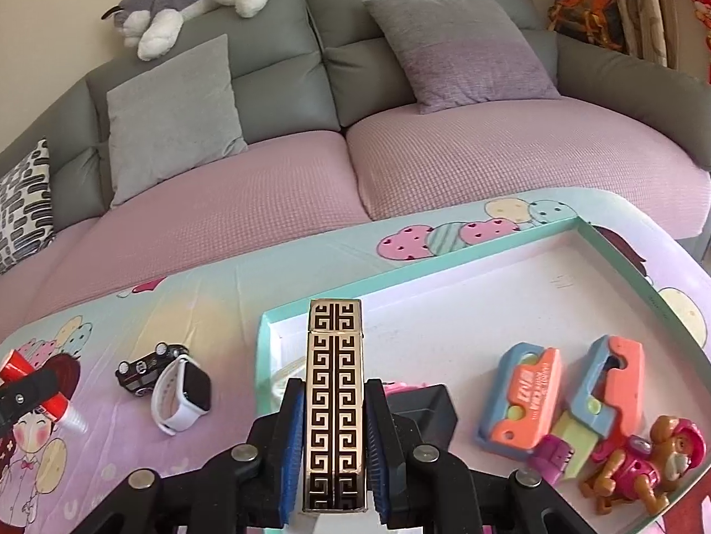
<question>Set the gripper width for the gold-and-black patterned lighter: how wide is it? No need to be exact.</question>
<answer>2 centimeters</answer>
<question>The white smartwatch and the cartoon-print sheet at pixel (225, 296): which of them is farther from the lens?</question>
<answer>The cartoon-print sheet</answer>
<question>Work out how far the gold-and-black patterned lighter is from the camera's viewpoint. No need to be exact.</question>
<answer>11 centimeters</answer>
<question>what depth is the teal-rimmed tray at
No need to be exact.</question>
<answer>21 centimeters</answer>
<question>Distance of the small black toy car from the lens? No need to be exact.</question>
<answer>26 centimeters</answer>
